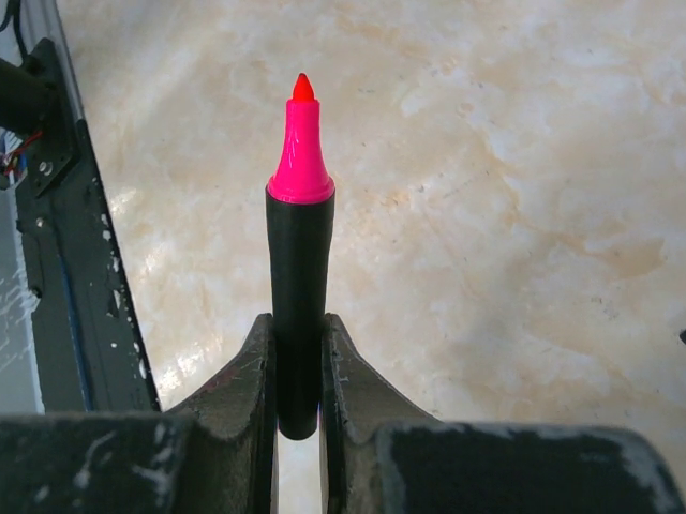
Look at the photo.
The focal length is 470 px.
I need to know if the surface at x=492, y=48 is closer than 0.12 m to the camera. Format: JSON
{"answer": false}
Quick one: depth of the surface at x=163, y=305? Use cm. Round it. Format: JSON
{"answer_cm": 33}
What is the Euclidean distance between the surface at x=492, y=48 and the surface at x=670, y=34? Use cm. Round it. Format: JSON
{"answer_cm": 7}
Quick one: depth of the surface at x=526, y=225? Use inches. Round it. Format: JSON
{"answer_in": 9}
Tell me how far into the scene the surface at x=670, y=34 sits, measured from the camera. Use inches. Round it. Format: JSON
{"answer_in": 8}
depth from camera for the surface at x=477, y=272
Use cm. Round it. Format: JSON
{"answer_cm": 22}
